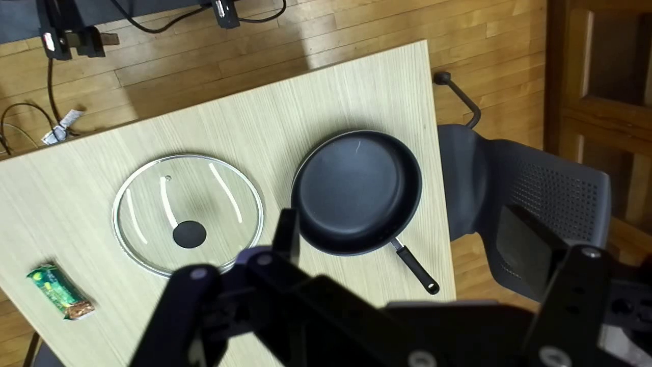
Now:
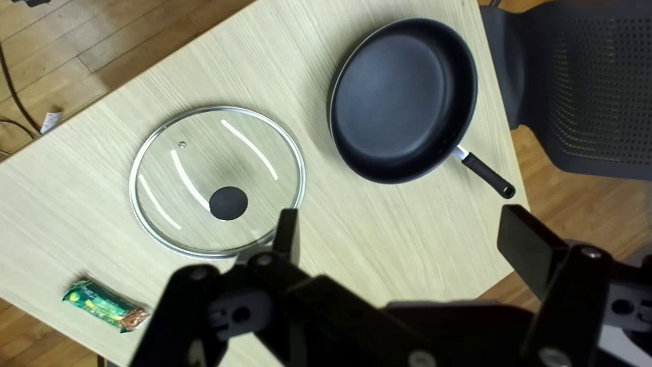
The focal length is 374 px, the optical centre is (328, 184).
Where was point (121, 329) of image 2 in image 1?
[65, 316]
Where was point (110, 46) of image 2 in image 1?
[144, 70]
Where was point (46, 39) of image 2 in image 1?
hidden
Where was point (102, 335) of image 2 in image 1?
[47, 316]
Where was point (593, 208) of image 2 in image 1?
hidden
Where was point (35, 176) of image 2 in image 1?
[44, 171]
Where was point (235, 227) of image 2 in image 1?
[190, 254]
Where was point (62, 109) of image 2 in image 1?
[85, 109]
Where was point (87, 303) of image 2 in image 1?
[46, 284]
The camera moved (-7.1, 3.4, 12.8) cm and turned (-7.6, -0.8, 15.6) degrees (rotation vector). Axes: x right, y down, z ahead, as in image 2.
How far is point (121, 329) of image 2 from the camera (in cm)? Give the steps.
In image 1: (65, 316)
Lens distortion: small
Corrected for the turn = (65, 316) rotated by (7.6, 0.8, -15.6) degrees = (121, 323)
Shift in y = 323 − 329 = -6 px, too small to triangulate
Estimated depth ≈ 64.4 cm
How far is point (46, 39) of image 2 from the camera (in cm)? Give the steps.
In image 1: hidden, so can't triangulate
Estimated depth ≈ 105.6 cm
